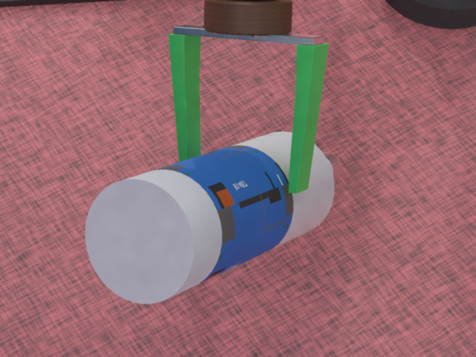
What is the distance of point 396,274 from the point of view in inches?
49.09

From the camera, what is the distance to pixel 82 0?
1428mm

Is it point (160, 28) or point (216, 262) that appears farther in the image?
point (160, 28)

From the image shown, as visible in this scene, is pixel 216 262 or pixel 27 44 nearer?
pixel 216 262

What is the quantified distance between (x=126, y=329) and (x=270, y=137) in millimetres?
203

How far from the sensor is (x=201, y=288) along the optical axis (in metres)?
1.229

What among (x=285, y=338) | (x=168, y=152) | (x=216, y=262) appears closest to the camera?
(x=216, y=262)

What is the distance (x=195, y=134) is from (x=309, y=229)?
0.124 meters

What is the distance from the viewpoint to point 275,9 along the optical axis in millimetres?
1070

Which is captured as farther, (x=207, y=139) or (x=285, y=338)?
(x=207, y=139)

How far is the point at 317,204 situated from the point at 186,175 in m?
0.170

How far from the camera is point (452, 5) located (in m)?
1.405

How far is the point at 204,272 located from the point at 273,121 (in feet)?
1.212

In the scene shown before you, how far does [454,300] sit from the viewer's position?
1232 millimetres

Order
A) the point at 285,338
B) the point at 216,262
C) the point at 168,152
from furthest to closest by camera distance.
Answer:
the point at 168,152 > the point at 285,338 > the point at 216,262

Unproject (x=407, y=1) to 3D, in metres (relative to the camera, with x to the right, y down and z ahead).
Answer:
(0.167, -0.174, 1.418)

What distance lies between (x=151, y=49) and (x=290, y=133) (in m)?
0.268

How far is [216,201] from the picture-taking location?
1.009 m

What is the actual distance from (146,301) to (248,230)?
0.318ft

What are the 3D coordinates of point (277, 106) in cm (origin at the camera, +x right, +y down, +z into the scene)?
(3.8, -6.8, 136.0)

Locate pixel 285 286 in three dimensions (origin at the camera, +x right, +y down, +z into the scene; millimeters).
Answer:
(40, 93, 1234)

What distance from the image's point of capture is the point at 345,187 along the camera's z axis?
4.277 ft

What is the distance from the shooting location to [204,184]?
3.322 feet
